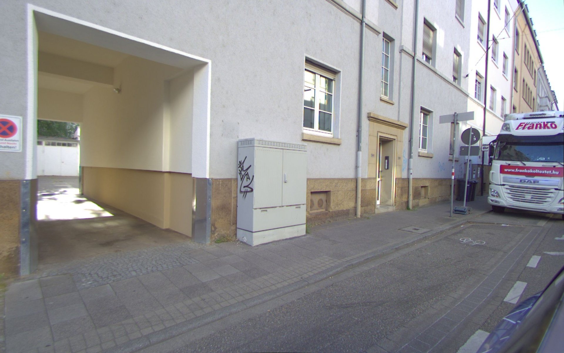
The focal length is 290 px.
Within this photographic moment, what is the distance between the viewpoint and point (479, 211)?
10520 millimetres

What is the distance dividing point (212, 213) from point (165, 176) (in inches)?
74.4

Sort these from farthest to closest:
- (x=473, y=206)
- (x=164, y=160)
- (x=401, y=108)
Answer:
(x=473, y=206) > (x=401, y=108) > (x=164, y=160)

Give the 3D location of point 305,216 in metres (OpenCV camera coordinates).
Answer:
(0.65, 0.98, 6.83)

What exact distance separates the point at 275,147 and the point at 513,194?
32.5 feet

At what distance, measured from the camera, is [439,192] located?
508 inches

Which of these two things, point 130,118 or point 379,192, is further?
point 379,192

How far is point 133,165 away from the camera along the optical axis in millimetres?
7624

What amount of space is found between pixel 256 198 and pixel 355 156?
13.7 ft

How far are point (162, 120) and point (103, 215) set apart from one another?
10.5ft

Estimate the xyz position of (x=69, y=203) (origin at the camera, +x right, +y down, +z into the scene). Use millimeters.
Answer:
(-6899, 953, 9650)

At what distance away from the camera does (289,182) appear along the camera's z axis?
5.68 metres

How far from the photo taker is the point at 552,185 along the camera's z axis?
381 inches

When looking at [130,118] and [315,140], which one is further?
[130,118]

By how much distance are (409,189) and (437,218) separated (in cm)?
231

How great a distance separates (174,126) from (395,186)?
294 inches

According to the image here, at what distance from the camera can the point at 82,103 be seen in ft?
40.7

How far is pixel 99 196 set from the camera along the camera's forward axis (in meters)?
10.6

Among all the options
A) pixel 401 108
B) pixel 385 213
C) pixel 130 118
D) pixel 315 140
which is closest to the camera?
pixel 315 140

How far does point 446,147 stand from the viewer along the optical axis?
1351cm

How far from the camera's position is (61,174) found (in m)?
24.2

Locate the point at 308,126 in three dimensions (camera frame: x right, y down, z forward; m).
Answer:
(0.74, -1.11, 7.16)

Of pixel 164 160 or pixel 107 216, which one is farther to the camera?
pixel 107 216
